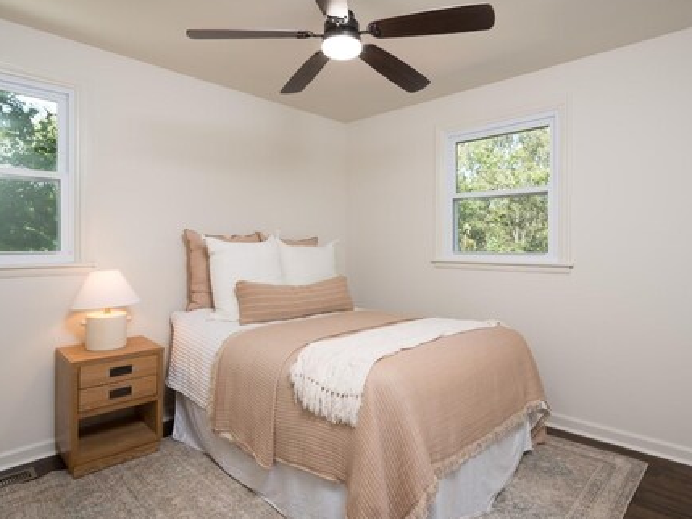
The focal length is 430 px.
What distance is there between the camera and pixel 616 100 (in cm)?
262

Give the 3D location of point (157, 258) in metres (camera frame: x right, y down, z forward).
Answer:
(-1.32, -0.01, 3.06)

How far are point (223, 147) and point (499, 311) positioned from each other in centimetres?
249

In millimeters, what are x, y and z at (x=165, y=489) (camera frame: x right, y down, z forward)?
(-923, 1180, 2247)

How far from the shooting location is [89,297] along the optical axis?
251cm

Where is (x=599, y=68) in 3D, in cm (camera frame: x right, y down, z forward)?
(162, -122, 268)

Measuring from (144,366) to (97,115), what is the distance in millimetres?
1618

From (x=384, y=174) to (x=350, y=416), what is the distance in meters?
2.75

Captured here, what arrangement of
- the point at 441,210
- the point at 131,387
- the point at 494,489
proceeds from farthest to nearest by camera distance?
the point at 441,210 > the point at 131,387 > the point at 494,489

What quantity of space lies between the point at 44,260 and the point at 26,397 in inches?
31.2

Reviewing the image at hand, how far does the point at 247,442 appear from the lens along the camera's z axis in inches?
81.7

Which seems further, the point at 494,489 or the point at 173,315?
the point at 173,315

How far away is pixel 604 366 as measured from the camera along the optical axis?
2.69 metres

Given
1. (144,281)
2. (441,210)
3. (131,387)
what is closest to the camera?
(131,387)

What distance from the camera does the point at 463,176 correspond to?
11.6 feet

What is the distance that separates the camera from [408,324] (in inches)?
99.7

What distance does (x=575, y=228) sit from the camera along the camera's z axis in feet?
9.21

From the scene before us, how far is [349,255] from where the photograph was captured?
4.36m

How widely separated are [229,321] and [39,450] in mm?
1282

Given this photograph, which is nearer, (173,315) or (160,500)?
(160,500)

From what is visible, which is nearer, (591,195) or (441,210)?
(591,195)

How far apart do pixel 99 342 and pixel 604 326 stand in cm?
306

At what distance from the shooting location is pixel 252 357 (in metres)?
2.15
